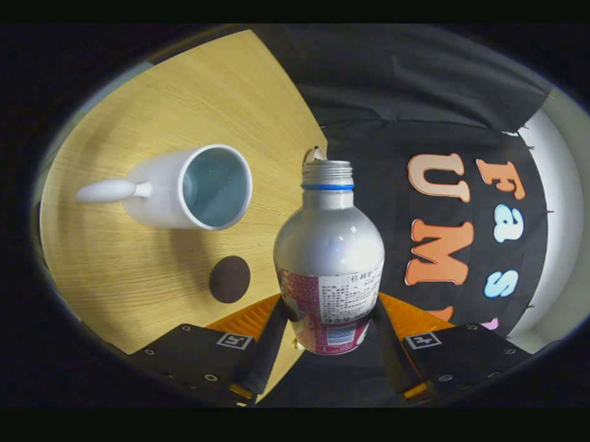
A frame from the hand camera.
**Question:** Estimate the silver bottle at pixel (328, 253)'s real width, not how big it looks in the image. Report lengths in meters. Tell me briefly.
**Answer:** The breadth of the silver bottle at pixel (328, 253) is about 0.061 meters.

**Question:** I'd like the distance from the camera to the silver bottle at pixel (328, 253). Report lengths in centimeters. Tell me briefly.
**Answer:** The z-distance from the camera to the silver bottle at pixel (328, 253) is 9.5 centimeters.

